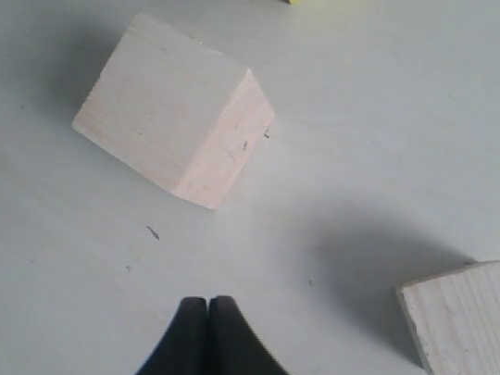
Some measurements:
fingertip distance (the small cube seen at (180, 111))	6.1 inches.
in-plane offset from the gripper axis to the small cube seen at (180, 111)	Left: 0.5 inches / up: 1.3 inches.
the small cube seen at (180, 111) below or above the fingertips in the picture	Above.
